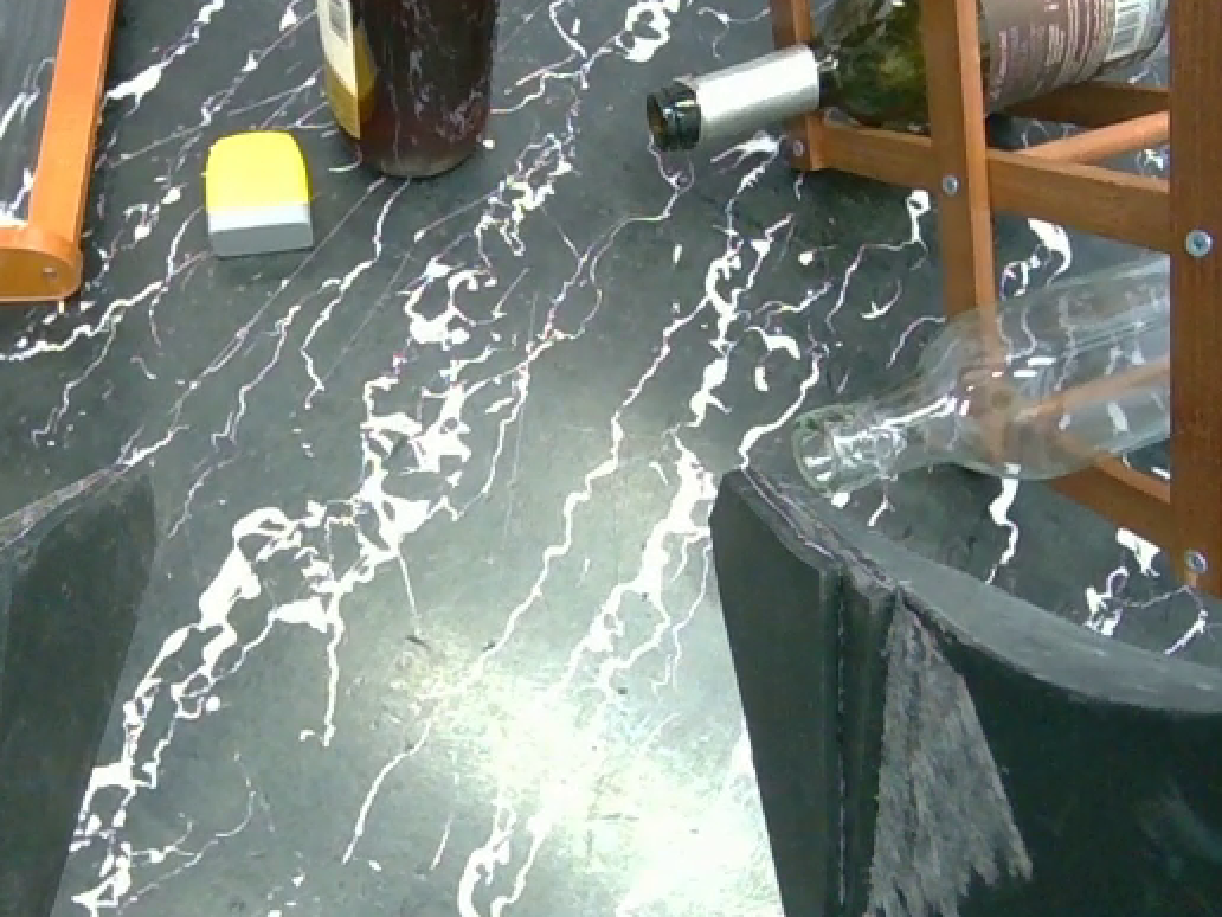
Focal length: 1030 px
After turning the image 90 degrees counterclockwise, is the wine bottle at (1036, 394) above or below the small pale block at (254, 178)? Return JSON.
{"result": "above"}
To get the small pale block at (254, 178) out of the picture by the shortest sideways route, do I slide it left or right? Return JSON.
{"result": "left"}
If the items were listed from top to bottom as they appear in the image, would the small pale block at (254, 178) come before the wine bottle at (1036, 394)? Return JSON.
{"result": "yes"}
